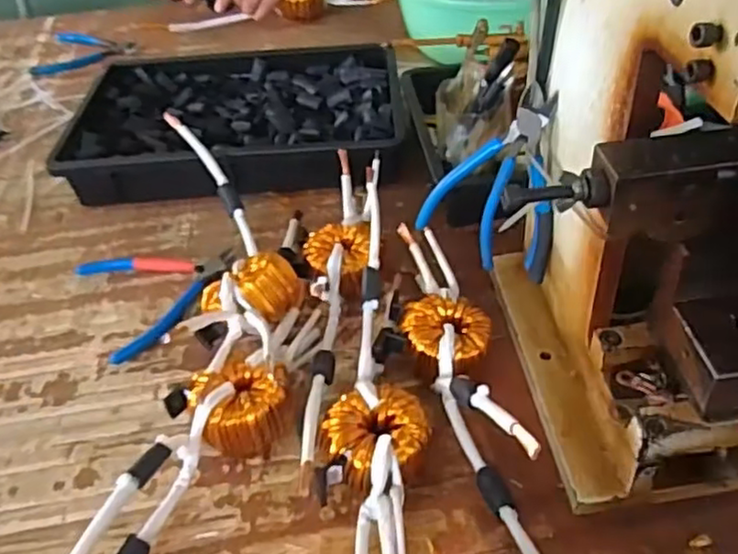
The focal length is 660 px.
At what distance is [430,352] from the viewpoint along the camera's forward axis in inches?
19.31

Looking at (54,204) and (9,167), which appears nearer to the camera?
(54,204)

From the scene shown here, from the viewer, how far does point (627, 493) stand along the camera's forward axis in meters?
0.424

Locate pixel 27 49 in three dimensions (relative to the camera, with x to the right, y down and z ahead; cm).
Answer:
(-54.6, -36.6, 107.8)

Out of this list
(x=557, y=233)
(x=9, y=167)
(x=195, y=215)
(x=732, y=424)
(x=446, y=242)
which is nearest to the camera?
(x=732, y=424)

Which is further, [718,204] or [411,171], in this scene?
[411,171]

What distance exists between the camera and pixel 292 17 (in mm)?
1067

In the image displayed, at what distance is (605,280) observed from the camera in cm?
42.6

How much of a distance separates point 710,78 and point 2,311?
0.616 metres

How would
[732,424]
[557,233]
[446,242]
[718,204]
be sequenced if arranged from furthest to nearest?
[446,242] → [557,233] → [732,424] → [718,204]

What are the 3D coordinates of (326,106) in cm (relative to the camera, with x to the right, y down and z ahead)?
(-5.0, -20.3, 78.3)

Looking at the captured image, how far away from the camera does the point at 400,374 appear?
0.531m

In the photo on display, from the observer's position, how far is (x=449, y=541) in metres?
0.436

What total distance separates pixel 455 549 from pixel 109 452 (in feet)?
0.866

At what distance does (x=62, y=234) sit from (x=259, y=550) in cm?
43.1

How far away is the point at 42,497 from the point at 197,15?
0.912m

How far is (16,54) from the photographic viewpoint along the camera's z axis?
106.8 centimetres

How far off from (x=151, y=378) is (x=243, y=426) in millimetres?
133

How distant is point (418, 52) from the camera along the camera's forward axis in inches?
37.82

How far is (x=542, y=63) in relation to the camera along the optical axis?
45.5 cm

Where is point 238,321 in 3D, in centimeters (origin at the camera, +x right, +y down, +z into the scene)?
(-9.9, 3.4, 51.2)

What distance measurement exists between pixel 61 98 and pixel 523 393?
0.782 m

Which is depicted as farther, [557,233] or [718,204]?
[557,233]
